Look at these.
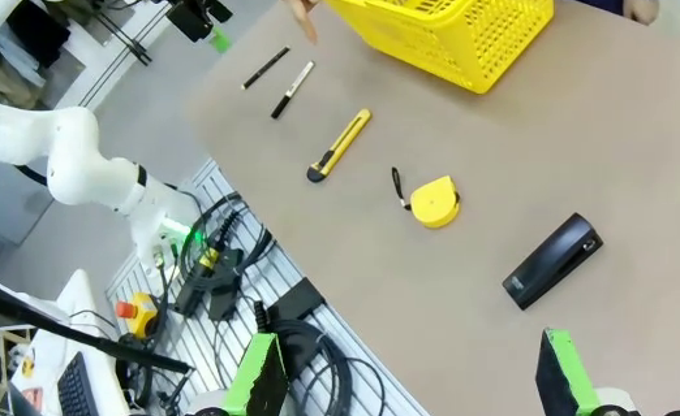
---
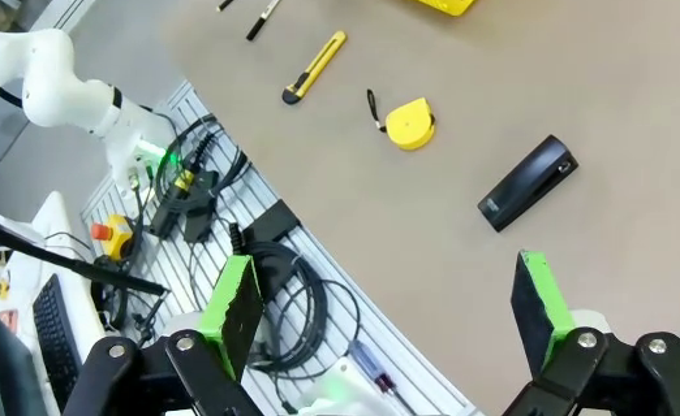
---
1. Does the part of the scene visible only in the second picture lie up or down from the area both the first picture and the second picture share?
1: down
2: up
1
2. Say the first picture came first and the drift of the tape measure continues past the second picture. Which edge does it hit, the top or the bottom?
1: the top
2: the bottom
1
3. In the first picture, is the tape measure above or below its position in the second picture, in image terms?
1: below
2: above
1
